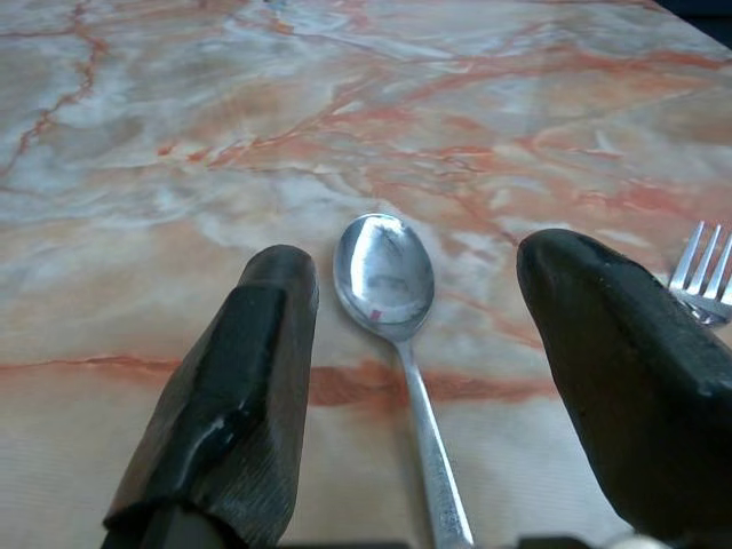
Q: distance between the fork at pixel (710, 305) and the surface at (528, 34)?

approx 39.5 centimeters

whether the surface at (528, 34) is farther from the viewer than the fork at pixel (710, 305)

yes

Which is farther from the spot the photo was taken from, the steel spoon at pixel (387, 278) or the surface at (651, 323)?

The steel spoon at pixel (387, 278) is the farther one.

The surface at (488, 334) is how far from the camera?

Looks like 17.6 centimeters.

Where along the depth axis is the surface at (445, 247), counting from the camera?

The surface at (445, 247) sits about 21.6 centimeters away.

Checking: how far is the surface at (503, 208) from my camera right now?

Estimated at 24.0 centimeters.

